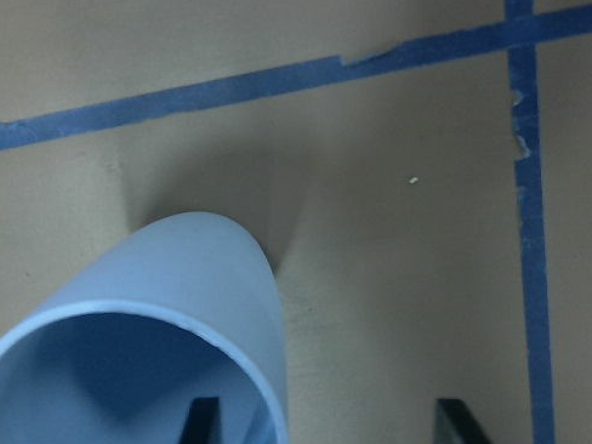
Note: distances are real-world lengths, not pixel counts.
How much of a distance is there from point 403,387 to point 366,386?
1.6 cm

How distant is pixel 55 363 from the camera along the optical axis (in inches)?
6.68

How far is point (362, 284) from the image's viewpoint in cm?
23.6

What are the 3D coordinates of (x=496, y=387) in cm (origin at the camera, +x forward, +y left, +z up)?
(25.1, -8.9, -7.4)

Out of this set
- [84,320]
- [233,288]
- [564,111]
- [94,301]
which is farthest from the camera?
[564,111]

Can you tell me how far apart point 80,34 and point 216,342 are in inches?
5.37

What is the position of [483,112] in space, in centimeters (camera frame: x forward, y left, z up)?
(21.1, -7.0, 4.1)

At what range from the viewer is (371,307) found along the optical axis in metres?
0.239

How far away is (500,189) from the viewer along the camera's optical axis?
221mm

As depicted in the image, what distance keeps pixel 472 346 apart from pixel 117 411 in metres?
0.149

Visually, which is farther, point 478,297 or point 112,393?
point 478,297

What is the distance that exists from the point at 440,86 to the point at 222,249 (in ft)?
0.328

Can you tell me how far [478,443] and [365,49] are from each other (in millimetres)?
137

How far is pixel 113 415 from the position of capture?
0.602ft

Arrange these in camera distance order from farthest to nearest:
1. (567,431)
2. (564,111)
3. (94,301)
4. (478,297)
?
(567,431), (478,297), (564,111), (94,301)

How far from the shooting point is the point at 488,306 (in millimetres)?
238

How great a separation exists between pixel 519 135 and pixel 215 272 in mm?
128

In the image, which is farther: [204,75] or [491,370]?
[491,370]

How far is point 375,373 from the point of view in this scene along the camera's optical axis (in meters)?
0.250

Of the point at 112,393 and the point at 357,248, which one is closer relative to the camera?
the point at 112,393

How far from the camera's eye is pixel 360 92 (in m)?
0.209

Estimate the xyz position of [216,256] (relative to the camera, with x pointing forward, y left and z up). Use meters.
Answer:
(0.176, 0.025, -0.011)

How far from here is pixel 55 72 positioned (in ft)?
0.684
